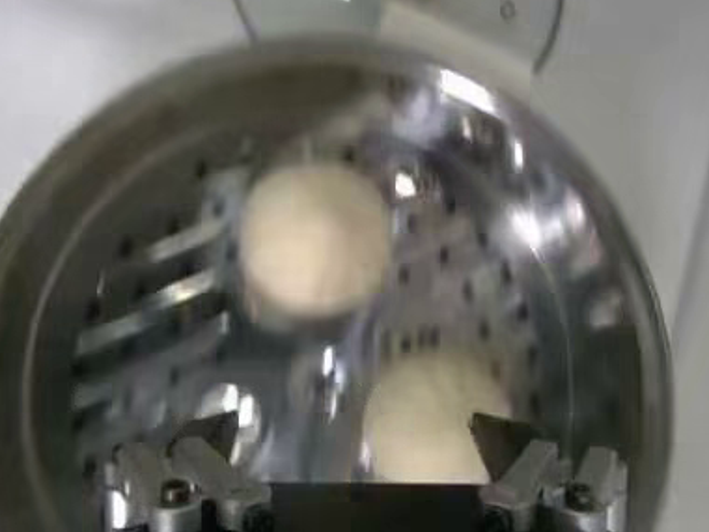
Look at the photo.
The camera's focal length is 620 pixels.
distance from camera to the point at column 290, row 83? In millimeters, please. roughly 279 mm
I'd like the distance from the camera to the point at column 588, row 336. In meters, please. roughly 0.300 m
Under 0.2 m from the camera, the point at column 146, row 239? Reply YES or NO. NO
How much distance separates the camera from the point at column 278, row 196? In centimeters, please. roughly 27.9 cm
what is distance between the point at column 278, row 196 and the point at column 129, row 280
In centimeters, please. roughly 8.7 cm
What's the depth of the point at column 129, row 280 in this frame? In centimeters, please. roughly 29.8 cm
